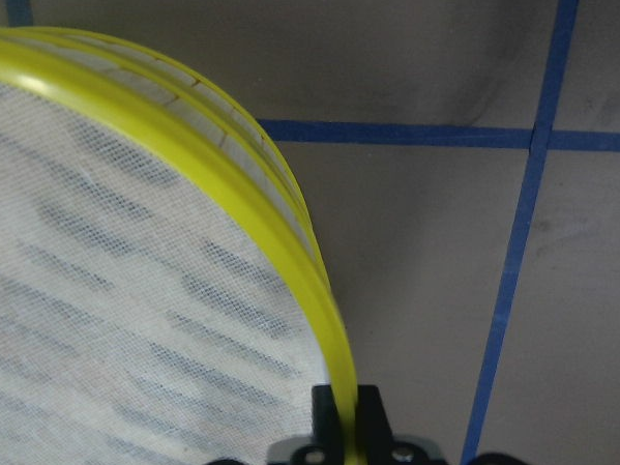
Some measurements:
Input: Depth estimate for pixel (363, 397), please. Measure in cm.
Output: Approx. 14.6 cm
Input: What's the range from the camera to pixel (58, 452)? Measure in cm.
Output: Approx. 18.0 cm
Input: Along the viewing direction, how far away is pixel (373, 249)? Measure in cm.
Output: Approx. 25.5 cm
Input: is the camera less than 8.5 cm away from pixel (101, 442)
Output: Nope
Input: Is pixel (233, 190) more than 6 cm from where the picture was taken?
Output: Yep
